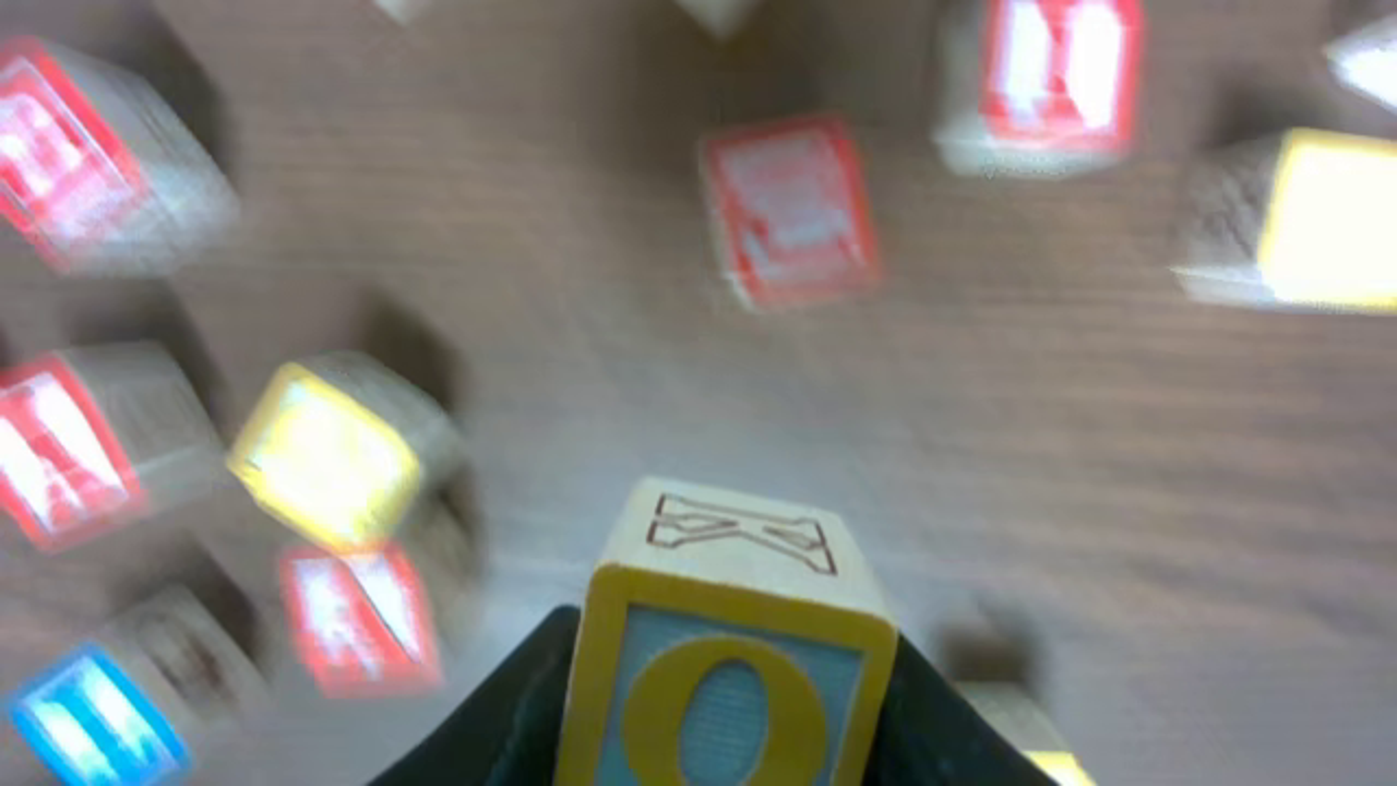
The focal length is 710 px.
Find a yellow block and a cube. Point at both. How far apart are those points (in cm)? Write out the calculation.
Yellow block: pixel (328, 468), depth ≈ 15.7 cm
Cube: pixel (123, 204), depth ≈ 15.3 cm
Offset across the image ≈ 7.2 cm
Depth offset = 15.7 − 15.3 = 0.4 cm
Straight-line distance = √(offset across the image² + depth offset²) = √(7.2² + 0.4²) = 7.2 cm
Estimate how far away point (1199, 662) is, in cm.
19.6
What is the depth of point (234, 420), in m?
0.186
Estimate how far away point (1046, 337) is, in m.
0.182
